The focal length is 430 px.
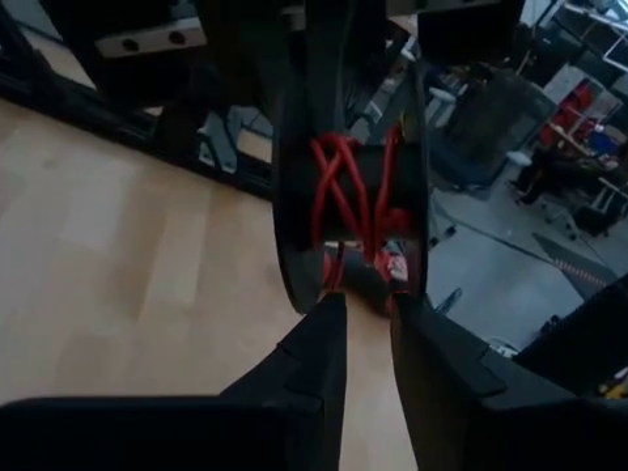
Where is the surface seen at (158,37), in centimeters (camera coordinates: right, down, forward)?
(-6.4, -8.2, 17.8)

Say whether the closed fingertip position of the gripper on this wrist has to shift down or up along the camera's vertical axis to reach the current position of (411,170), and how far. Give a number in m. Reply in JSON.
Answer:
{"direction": "up", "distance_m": 0.036}

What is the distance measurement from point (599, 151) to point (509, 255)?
2.00 metres

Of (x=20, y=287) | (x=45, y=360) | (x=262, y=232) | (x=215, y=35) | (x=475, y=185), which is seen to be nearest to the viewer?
(x=215, y=35)

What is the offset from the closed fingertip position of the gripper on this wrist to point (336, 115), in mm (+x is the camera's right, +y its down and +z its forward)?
(-7, -56, 22)

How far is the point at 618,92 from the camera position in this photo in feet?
14.40

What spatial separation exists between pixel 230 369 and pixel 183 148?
0.30 metres

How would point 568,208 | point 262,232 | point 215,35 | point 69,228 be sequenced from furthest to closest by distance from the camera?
point 568,208, point 262,232, point 69,228, point 215,35

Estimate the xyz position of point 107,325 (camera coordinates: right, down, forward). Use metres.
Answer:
(-0.165, 0.072, 0.343)

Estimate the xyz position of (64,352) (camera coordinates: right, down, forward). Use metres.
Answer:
(-0.180, 0.085, 0.310)

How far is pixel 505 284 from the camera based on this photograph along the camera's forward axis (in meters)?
2.93

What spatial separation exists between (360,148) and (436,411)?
0.239ft

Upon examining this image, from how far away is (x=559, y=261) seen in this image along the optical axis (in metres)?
3.70

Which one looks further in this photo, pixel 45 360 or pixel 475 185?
pixel 475 185

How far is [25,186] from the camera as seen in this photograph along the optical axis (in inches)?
15.98

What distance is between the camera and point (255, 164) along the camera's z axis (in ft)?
2.05

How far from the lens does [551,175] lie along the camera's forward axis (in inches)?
172.74

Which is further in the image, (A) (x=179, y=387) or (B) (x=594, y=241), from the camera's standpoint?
(B) (x=594, y=241)

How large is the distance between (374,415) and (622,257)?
4.97 m

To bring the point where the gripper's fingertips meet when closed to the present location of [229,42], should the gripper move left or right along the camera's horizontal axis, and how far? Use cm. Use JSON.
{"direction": "left", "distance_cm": 4.6}

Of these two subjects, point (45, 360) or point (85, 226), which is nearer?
point (45, 360)

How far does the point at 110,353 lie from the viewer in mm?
327

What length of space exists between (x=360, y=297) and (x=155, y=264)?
0.25m

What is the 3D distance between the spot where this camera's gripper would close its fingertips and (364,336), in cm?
39.6

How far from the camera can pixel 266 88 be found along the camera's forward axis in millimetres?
145

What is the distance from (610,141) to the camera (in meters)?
4.28

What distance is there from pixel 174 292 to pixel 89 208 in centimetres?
12.4
